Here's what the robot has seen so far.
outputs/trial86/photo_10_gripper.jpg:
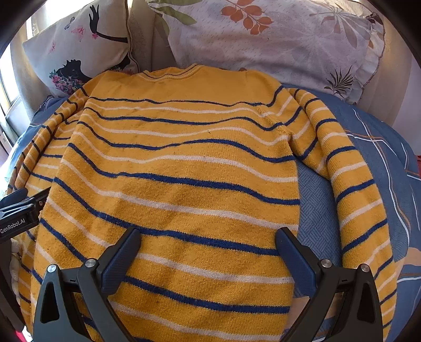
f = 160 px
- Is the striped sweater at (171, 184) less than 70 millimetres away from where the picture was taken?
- Nope
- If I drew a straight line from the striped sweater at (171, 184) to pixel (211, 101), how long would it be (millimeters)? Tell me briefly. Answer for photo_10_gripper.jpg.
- It comes to 128 millimetres.
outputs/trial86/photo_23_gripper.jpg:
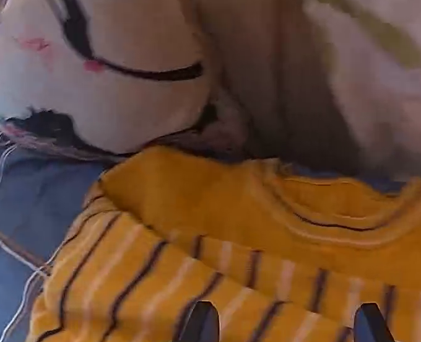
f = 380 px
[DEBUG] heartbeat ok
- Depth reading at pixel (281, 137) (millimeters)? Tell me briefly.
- 363 millimetres or so.
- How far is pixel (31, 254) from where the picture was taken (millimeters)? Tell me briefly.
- It's roughly 358 millimetres from the lens.
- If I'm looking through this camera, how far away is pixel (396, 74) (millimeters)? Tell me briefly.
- 188 millimetres from the camera.
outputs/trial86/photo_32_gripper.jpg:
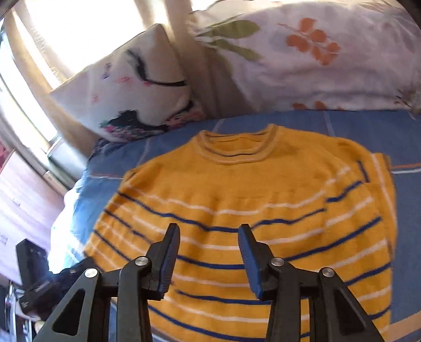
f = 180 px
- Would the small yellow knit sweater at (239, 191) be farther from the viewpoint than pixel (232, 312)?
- Yep
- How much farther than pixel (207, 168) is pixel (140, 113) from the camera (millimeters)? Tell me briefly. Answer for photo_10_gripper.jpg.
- That's about 59 millimetres.
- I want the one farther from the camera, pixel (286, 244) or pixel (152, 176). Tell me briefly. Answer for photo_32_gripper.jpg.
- Farther: pixel (152, 176)
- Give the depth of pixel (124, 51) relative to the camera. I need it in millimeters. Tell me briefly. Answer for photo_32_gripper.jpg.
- Depth: 215 millimetres.
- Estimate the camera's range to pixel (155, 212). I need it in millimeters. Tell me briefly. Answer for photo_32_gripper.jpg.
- Roughly 224 millimetres.
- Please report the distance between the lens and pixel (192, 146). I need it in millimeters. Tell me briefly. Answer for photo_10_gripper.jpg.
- Approximately 138 millimetres.
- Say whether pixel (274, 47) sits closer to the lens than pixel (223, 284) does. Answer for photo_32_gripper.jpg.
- Nope
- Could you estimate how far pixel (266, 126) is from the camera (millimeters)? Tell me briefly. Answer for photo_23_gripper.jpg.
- It's roughly 355 millimetres from the lens.
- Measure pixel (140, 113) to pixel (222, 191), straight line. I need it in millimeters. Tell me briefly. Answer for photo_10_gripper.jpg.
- 153 millimetres or so.
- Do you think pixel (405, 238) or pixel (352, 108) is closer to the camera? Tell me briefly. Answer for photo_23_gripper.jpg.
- Pixel (405, 238), by the look of it.
